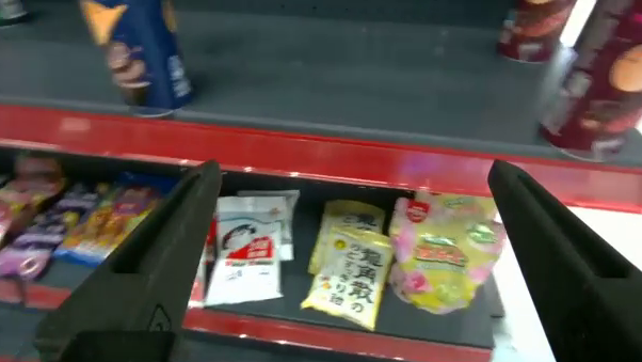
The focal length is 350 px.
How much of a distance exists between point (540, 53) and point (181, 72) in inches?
15.50

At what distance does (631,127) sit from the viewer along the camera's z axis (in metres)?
0.262

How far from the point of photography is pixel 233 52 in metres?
0.439

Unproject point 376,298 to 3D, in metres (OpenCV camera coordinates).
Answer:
(0.102, 0.211, 0.631)

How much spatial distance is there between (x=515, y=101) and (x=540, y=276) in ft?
0.996

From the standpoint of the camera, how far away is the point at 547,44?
401mm

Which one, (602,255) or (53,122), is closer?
(602,255)

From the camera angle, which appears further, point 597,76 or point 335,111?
point 335,111

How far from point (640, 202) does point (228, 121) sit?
35.9 centimetres

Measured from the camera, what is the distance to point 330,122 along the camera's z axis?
0.320 meters

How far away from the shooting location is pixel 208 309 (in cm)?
63.0

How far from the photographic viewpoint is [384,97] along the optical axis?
0.355 meters

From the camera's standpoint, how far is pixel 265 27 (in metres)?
0.503

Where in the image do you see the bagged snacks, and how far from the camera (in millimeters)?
(353,263), 673 millimeters

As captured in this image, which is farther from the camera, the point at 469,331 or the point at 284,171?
the point at 469,331

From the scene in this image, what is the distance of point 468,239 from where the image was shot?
1.750ft

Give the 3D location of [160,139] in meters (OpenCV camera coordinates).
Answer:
(-0.144, -0.037, 0.322)

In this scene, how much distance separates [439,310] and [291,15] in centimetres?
55.0
